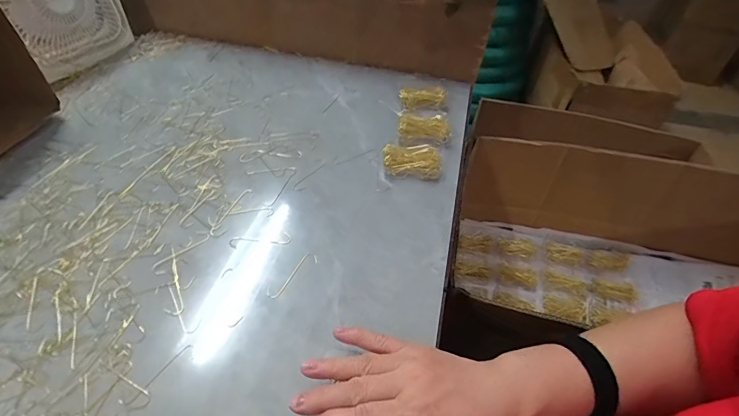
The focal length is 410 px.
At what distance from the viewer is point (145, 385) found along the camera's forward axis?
0.320 meters

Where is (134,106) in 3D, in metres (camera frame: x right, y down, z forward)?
(-0.342, -0.147, 0.590)

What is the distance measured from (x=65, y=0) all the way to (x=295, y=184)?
0.515 metres

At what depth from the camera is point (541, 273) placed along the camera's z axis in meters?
0.778

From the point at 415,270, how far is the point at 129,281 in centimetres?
27.5

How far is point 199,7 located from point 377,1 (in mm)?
337

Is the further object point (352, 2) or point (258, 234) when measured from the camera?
point (352, 2)

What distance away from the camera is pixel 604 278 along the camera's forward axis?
0.782 metres

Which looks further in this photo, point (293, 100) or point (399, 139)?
point (293, 100)

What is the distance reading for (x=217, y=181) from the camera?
19.20 inches

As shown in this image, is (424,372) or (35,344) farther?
(35,344)

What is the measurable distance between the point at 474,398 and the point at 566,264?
610 mm

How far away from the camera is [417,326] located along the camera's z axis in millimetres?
364

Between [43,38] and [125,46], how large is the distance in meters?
0.114

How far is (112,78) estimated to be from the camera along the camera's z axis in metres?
0.644

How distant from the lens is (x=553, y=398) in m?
0.291

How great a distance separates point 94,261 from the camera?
0.398 meters

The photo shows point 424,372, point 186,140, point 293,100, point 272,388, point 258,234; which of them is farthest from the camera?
point 293,100

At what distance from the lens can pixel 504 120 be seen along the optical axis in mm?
1274

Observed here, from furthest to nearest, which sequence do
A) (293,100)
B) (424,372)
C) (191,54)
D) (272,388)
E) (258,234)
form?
1. (191,54)
2. (293,100)
3. (258,234)
4. (272,388)
5. (424,372)

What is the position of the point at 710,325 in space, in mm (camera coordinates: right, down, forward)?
(263, 91, 313)

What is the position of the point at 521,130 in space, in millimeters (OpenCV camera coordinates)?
(482, -247, 1290)

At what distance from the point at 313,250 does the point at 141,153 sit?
0.888 feet
